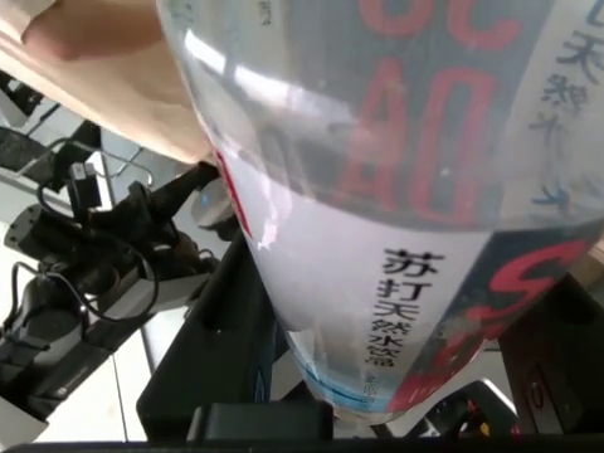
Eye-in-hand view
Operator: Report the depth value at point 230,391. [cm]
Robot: 7.3 cm.
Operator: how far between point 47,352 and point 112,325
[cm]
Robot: 8.3 cm.
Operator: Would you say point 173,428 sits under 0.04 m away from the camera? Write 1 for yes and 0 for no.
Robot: 0
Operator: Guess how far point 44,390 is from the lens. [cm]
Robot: 56.0 cm.
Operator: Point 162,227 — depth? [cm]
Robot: 52.3 cm.
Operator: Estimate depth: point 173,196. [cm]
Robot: 53.3 cm.
